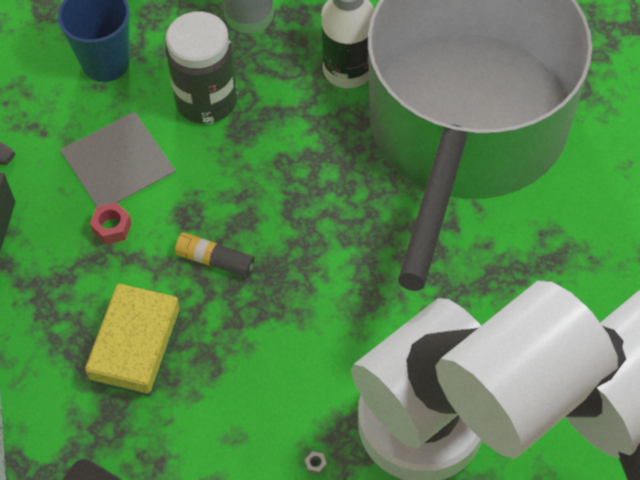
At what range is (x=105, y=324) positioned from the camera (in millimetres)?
1196

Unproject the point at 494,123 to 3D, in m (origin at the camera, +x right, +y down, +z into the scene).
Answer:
(0.168, -0.112, 1.323)

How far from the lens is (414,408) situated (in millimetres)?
1033

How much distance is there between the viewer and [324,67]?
1.349 m

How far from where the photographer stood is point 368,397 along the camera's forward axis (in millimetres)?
1091

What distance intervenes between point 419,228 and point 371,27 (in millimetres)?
226

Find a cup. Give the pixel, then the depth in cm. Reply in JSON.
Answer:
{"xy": [98, 24], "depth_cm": 135.7}

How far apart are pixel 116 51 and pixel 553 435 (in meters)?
0.545

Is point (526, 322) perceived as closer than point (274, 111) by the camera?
Yes

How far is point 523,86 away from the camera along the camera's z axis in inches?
52.90

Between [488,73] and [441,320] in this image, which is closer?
[441,320]

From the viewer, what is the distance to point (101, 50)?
1.304 meters

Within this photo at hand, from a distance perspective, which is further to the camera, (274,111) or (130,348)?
(274,111)

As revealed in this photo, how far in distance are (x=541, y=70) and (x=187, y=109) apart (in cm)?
34.9

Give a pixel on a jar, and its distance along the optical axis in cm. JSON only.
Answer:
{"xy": [201, 67], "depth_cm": 125.2}

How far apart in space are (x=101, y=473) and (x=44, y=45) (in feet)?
1.525

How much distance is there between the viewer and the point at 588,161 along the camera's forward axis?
4.279ft

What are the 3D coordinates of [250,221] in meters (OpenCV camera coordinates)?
(-0.064, -0.017, 1.278)

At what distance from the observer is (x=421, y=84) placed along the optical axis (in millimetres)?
1347
